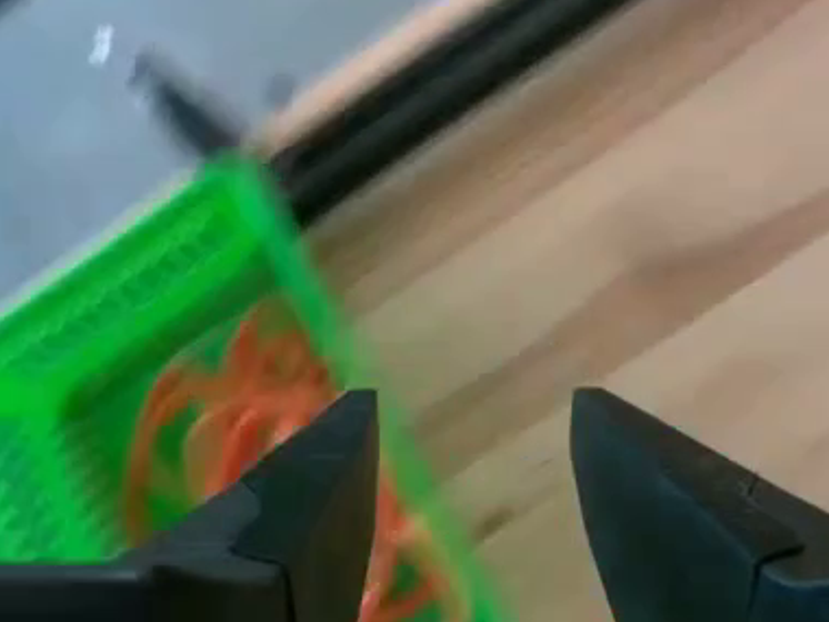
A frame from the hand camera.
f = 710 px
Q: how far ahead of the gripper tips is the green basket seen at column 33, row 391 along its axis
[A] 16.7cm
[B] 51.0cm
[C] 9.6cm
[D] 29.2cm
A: C
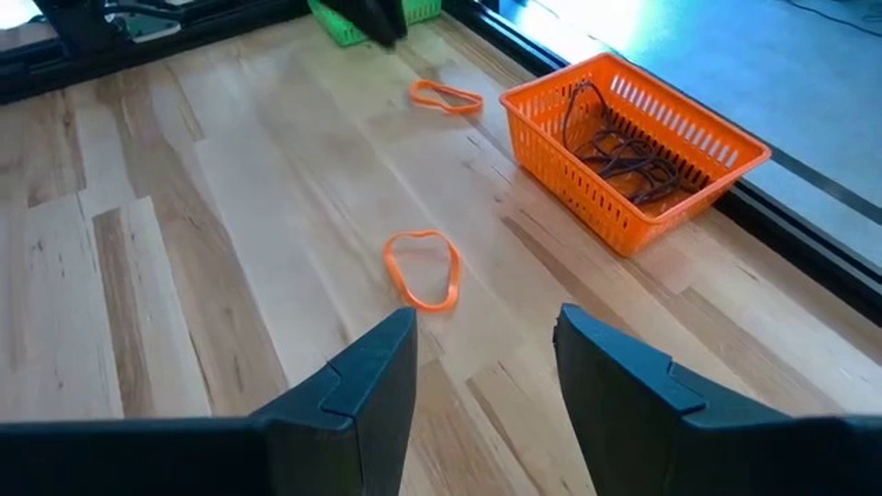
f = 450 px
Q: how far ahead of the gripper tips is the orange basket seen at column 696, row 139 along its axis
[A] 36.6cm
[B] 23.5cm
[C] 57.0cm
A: B
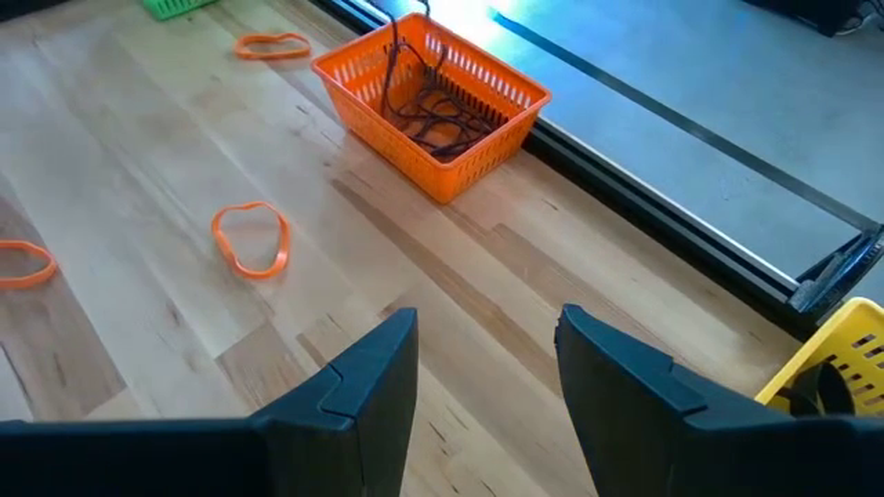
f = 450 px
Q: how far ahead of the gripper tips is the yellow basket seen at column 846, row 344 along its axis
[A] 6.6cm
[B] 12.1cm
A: B
